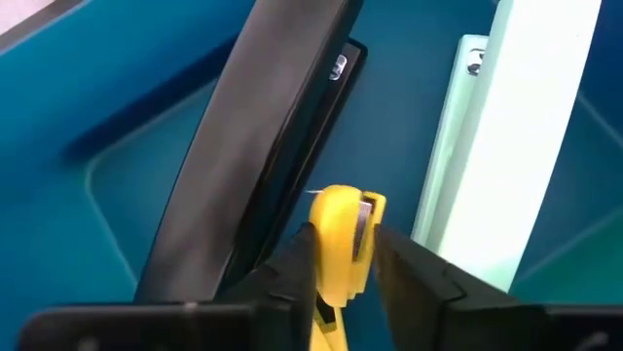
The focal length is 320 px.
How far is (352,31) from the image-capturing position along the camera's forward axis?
0.540ft

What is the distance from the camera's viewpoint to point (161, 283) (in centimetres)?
11.0

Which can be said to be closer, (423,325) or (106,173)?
(423,325)

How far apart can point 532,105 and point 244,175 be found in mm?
97

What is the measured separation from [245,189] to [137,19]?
0.075 m

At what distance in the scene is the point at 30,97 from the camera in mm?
114

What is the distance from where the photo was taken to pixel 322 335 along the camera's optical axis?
0.125 m

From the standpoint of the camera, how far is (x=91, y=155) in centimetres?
15.9

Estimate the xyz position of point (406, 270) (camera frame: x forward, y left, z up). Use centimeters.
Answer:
(7.6, -2.2, -2.2)

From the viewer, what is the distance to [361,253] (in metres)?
0.107

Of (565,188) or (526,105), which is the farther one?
(565,188)

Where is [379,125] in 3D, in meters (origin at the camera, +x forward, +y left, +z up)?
(0.157, -0.032, 0.027)

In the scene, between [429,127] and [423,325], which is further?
[429,127]

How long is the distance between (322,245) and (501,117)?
0.240ft

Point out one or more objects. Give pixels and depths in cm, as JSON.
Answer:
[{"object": "mint-green stapler", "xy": [506, 146], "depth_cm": 10.4}, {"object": "black stapler", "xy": [263, 146], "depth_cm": 10.0}, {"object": "small yellow stapler", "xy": [340, 239], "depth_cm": 10.3}]

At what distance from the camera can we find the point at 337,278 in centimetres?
10.6

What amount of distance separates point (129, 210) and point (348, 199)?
0.390 ft

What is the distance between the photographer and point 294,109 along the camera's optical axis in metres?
0.100
